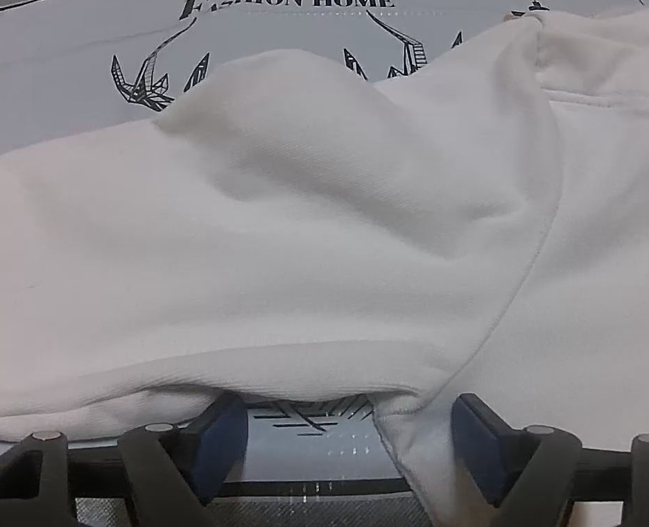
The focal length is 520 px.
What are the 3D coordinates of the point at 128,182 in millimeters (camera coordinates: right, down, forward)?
(-79, -33, 198)

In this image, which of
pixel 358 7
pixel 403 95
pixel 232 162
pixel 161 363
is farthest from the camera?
pixel 358 7

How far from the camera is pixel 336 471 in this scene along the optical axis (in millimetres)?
144

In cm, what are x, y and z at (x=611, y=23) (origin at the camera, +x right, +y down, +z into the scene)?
(14.3, -12.3, 21.3)

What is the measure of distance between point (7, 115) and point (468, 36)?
0.249 m

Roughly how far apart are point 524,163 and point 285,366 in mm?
123

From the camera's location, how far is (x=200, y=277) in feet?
0.565

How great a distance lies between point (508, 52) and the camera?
22.4 centimetres

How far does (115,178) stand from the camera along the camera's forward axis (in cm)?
20.1

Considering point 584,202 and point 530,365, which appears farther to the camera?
point 584,202

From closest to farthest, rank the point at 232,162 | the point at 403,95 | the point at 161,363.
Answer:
the point at 161,363 → the point at 232,162 → the point at 403,95

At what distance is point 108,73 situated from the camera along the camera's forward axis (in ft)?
0.800

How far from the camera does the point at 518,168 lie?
19.2 centimetres

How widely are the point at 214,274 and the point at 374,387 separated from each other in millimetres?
66

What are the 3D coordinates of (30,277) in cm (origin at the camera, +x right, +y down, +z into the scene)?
(-11.7, 0.5, 18.3)

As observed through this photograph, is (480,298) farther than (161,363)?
Yes

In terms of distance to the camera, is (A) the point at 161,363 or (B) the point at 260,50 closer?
(A) the point at 161,363

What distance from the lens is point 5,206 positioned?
20.3 cm

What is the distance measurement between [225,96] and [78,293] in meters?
0.092

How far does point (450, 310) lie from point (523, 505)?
0.096 m

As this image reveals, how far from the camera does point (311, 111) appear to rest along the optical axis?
0.594 ft

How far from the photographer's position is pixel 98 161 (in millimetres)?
208

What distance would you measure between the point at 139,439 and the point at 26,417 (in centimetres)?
8.9
